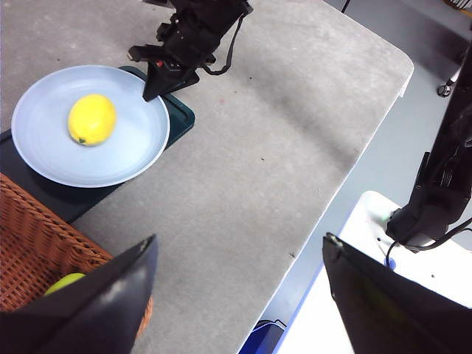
Operator: how far is the lemon in front of gripper along the direction its pointing
Roughly is fine.
Robot: About 346 mm
Operator: How far to the side of the end effector does the plate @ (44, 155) lie? Roughly is fine.
Robot: Left: 263 mm
Operator: Teleop check — nudging the hand 700 mm forward, would it still be short of the plate? Reply YES or NO.
Robot: NO
Operator: Is the tool tip left of the lemon? Reply YES or NO.
Robot: NO
